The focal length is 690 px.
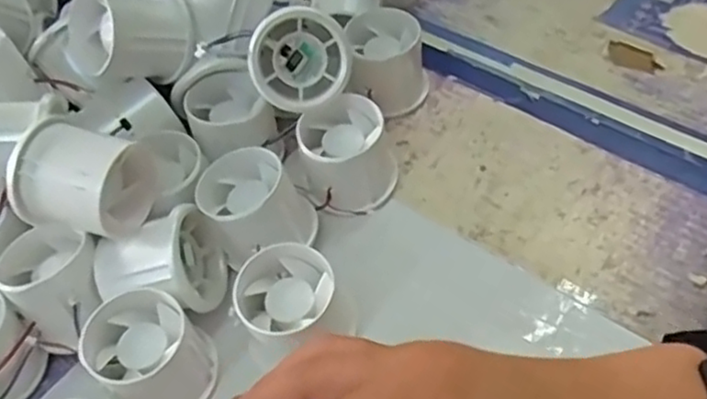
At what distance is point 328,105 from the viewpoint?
0.399 meters

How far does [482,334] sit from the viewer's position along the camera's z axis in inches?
14.37

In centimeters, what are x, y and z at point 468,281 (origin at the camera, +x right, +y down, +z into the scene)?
(6.3, 4.5, 37.8)

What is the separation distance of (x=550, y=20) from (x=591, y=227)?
181 millimetres

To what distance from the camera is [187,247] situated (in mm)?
370

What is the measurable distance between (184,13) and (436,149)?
17.6 cm

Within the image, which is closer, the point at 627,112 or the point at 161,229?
the point at 161,229

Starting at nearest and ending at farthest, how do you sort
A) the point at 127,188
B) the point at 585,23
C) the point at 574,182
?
the point at 127,188 → the point at 574,182 → the point at 585,23

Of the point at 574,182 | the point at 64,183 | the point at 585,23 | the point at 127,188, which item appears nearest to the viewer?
the point at 64,183

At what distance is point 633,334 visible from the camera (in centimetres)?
35.2

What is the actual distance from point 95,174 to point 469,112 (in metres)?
0.243

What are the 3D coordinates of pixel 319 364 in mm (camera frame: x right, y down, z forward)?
(-13, 65, 269)

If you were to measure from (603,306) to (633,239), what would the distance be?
1.93 inches

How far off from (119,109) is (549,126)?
0.269 meters

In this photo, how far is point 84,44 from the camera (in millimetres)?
409

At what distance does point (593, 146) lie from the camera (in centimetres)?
43.0

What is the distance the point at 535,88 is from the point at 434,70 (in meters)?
0.071

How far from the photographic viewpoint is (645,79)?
46.2 centimetres

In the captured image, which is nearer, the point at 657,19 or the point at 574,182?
the point at 574,182

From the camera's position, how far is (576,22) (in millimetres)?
499

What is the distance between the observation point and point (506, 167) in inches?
16.81

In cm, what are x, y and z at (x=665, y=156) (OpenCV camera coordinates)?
(19.1, -2.6, 42.0)
